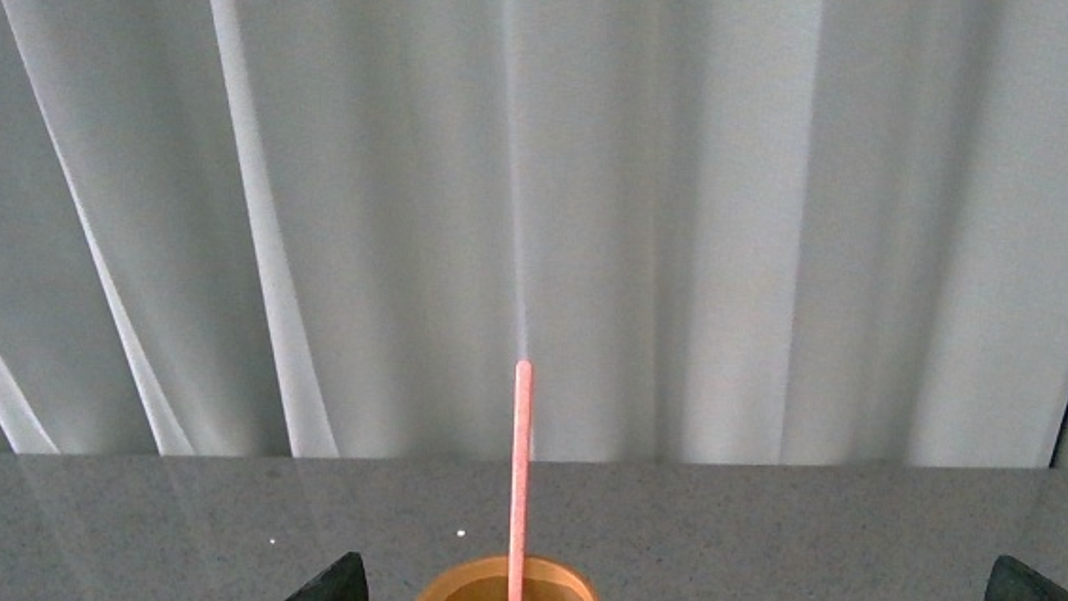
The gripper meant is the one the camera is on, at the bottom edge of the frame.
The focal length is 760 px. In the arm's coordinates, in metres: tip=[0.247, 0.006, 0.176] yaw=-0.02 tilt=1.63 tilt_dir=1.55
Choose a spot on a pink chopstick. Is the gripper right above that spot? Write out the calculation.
Pink chopstick: at (518, 511)
Going straight down, the gripper lands: below the image
Offset right in the image ~ -0.049 m
Offset up in the image ~ 0.201 m
Image right, in the arm's axes = (cos(yaw), sin(yaw)) = (cos(-0.02), sin(-0.02)) = (1.000, -0.020)
Image up, in the arm's axes = (-sin(yaw), cos(yaw)) = (0.020, 1.000)
Move = offset right * image right + offset up * image up = -0.049 * (1.000, -0.020) + 0.201 * (0.020, 1.000) = (-0.045, 0.202) m
Target = tip + move = (0.247, 0.006) + (-0.045, 0.202) = (0.202, 0.208) m
Length of the move = sqrt((-0.045)**2 + 0.202**2) = 0.207 m
Lined up (within 0.02 m)? 0.207 >= 0.02, so no
